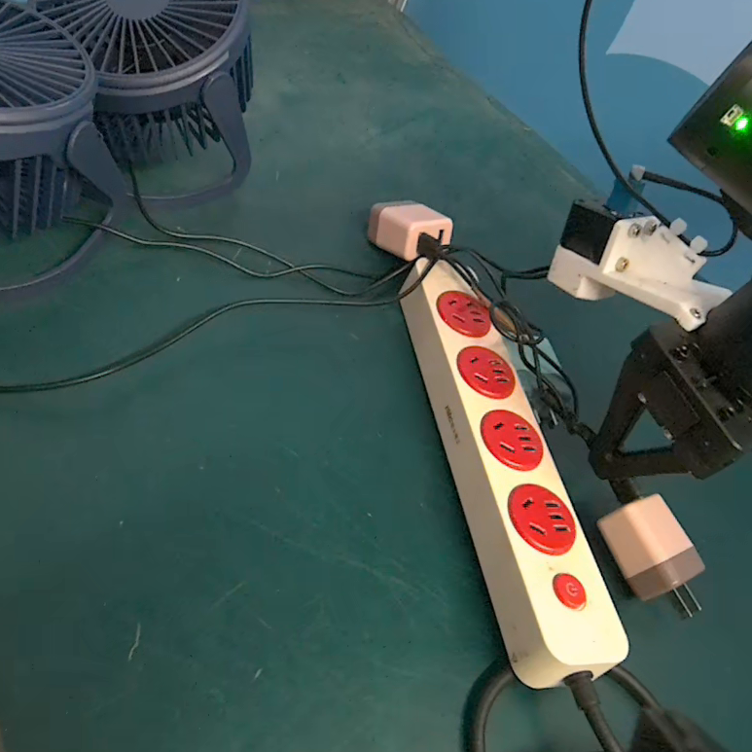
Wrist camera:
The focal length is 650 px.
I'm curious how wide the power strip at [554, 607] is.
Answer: About 5.1 cm, judging by the image.
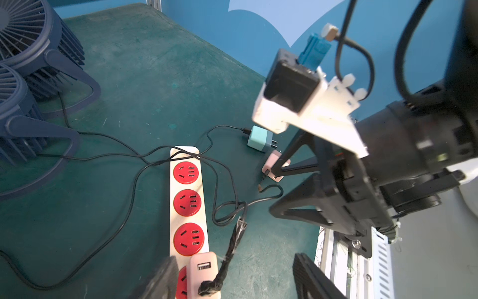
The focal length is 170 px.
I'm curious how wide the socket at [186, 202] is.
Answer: About 3.6 cm, judging by the image.
